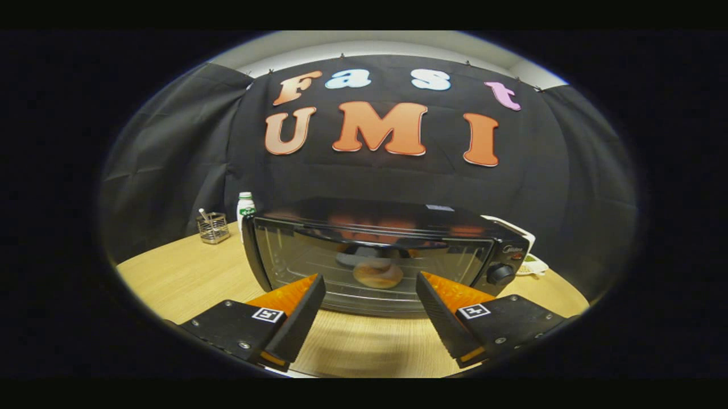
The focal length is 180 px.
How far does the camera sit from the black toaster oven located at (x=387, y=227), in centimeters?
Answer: 19.9 centimeters
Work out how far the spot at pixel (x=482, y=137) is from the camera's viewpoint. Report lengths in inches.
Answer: 23.0 inches
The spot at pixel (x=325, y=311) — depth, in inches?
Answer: 9.7 inches
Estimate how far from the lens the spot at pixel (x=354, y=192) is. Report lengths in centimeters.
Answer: 74.1 centimeters
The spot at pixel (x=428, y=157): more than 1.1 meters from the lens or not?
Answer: No
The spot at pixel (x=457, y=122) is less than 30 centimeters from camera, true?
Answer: No
